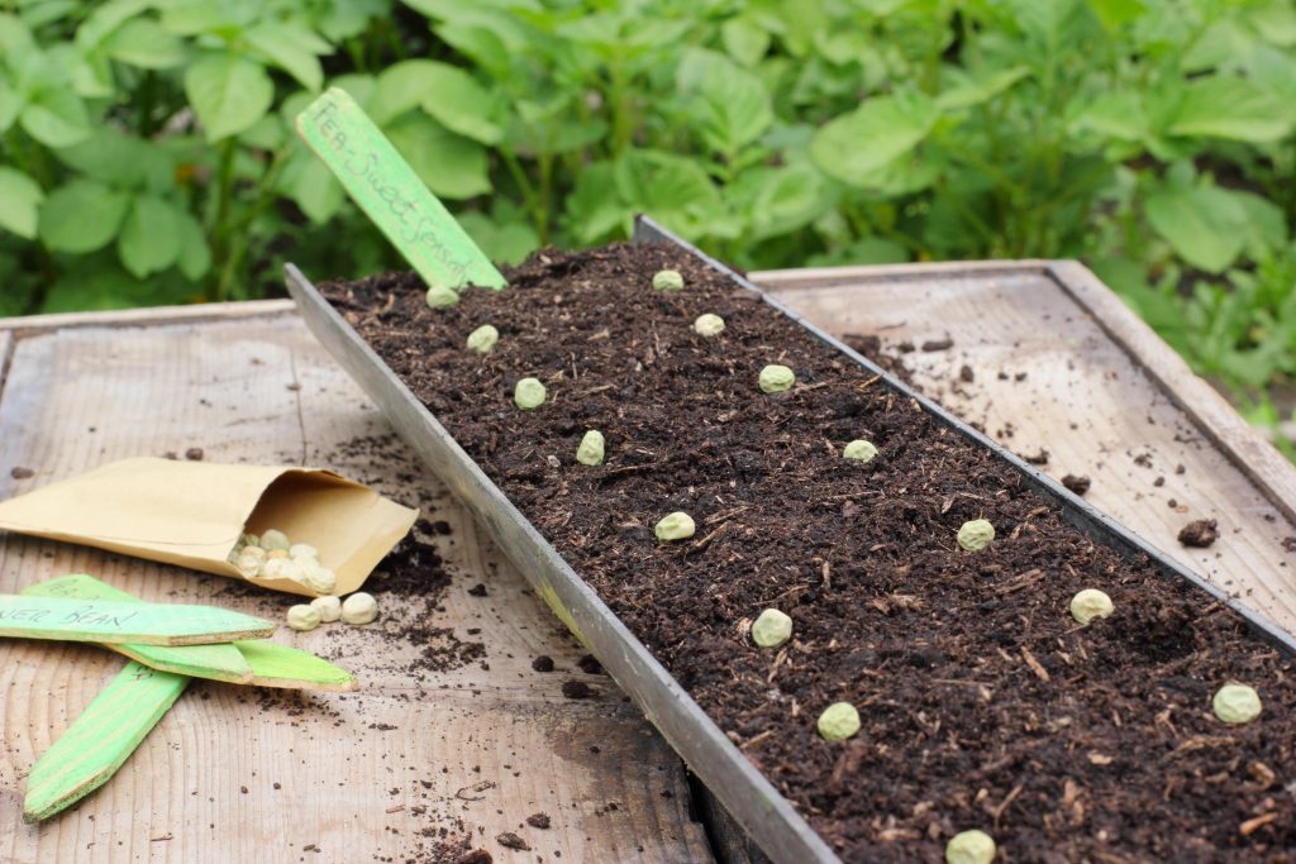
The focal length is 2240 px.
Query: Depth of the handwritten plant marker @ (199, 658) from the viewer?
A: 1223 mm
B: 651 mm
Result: B
